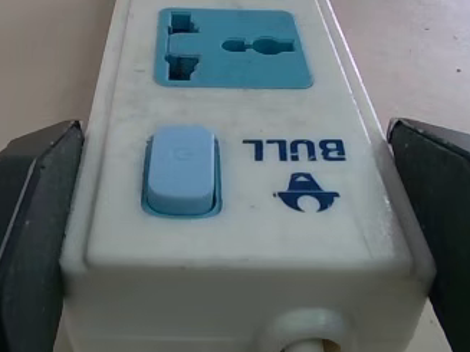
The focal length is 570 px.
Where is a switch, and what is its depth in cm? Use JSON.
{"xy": [181, 177], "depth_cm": 9.0}
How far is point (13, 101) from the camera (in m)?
0.16
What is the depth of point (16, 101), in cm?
16.0
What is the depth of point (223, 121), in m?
0.11
